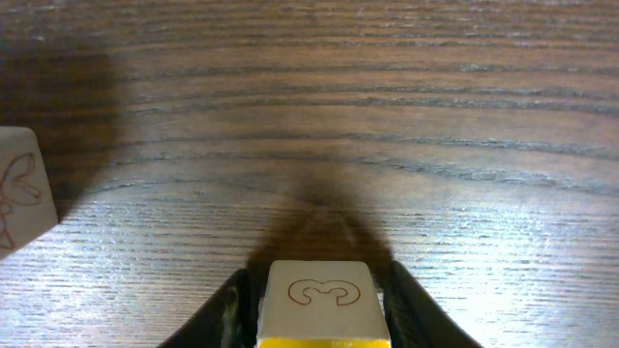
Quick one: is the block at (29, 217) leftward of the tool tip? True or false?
true
